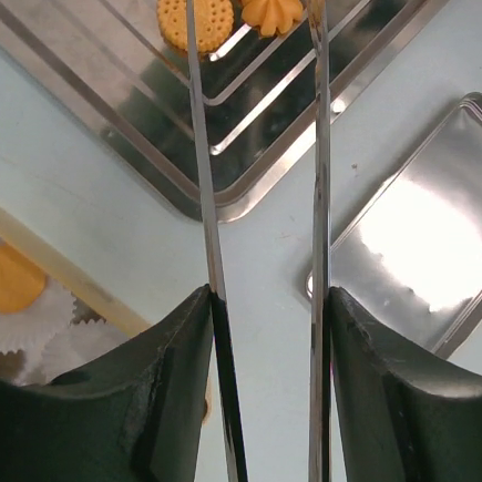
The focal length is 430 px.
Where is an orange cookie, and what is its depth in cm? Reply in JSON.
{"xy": [273, 8], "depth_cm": 28.4}
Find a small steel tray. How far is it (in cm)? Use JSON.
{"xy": [438, 244], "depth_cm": 31.8}
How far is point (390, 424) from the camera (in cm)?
6.9
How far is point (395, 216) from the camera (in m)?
0.31
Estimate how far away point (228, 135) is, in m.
0.29
